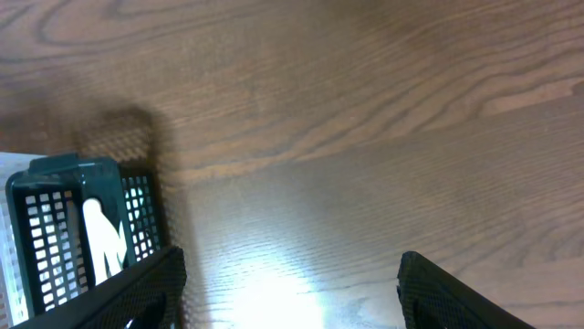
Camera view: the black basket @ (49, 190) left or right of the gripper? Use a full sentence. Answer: With respect to the fingers, the black basket @ (49, 190) is located on the left.
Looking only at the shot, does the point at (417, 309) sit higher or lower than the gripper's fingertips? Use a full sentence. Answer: In the shot, the point at (417, 309) appears lower than the gripper's fingertips.
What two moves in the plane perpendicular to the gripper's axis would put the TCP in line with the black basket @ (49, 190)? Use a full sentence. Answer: Aligning the claw with the black basket @ (49, 190) in the gripper frame takes 28.6 centimetres to the left and 10.3 centimetres down.
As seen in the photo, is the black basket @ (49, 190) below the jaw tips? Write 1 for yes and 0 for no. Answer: 0.
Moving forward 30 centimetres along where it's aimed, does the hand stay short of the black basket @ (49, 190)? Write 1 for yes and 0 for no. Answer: 0
